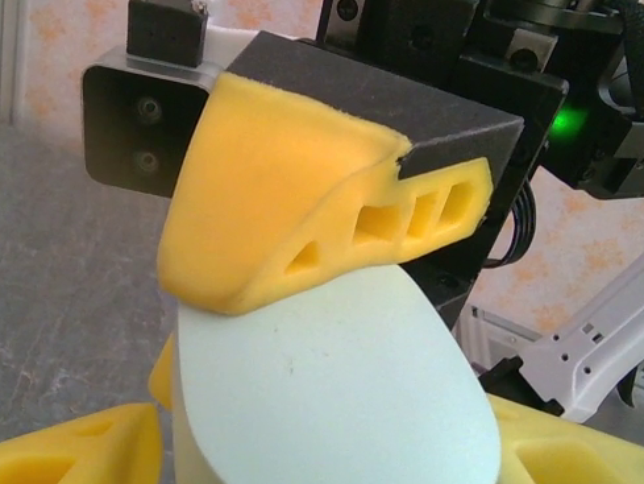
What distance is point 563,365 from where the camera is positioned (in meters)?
0.44

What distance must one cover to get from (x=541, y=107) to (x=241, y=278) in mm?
80

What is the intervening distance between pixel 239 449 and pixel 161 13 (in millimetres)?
134

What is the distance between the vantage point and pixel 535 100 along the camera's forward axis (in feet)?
0.37

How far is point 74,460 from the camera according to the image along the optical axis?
0.232ft

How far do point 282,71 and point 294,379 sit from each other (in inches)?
2.13

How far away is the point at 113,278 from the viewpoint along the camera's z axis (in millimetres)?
579

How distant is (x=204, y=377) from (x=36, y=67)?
85.6 cm

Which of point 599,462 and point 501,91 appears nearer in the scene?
point 599,462

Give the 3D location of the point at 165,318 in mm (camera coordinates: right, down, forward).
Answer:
(-173, 84, 563)

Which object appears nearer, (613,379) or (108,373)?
(613,379)

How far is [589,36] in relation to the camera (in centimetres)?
20.3

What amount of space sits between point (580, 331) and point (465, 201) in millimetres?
399

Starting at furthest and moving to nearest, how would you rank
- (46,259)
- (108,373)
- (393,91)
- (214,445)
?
1. (46,259)
2. (108,373)
3. (393,91)
4. (214,445)

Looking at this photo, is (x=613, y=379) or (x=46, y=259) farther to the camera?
(x=46, y=259)

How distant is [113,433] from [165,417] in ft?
1.39

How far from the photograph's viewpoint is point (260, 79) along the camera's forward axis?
0.280 feet

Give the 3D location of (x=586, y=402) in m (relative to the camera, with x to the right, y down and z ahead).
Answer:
(0.210, 0.128, 0.431)

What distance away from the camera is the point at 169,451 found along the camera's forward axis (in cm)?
44.2

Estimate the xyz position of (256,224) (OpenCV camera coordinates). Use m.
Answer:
(-0.009, -0.002, 0.071)

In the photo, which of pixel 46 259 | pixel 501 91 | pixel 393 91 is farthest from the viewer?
pixel 46 259

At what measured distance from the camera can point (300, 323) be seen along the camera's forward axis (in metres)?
0.07

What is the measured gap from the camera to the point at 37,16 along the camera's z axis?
0.71 meters
